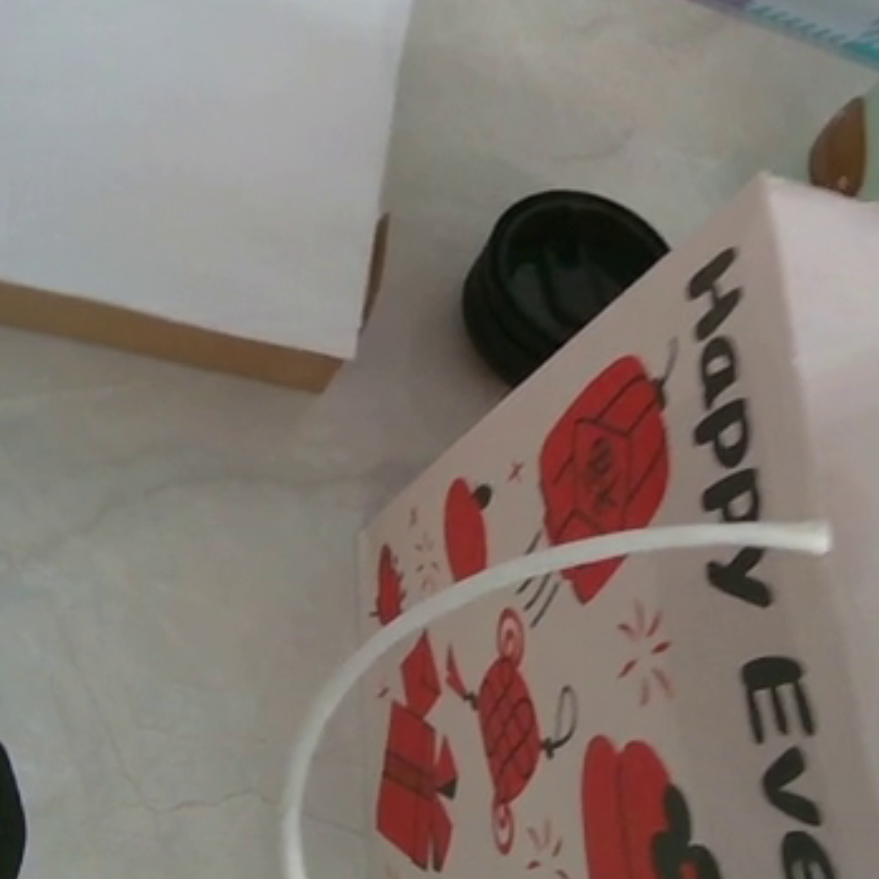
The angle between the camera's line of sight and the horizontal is 61°.
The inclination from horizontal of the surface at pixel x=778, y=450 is 90°.
